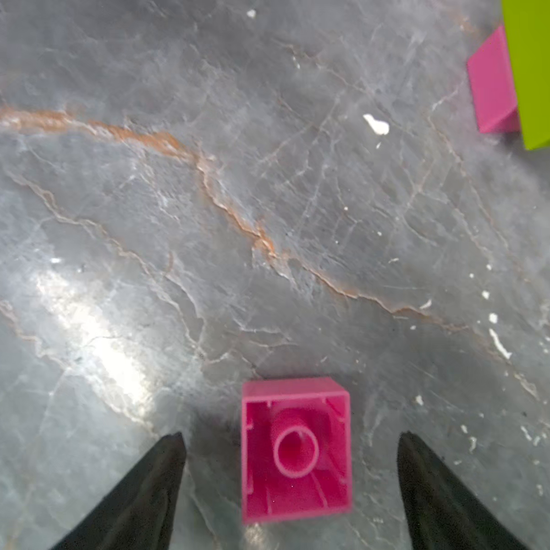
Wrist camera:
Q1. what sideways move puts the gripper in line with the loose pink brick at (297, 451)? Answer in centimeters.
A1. right 0.1

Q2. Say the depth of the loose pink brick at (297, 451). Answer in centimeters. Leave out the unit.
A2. 9.4

